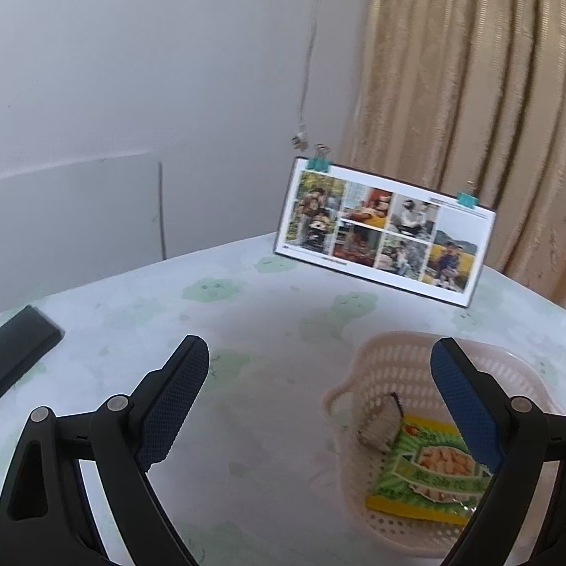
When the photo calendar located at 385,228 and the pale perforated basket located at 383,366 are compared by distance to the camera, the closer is the pale perforated basket.
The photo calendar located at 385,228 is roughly 142 mm across.
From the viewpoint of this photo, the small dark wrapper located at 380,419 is 205 mm away.
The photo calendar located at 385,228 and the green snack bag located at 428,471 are 307 mm apart.
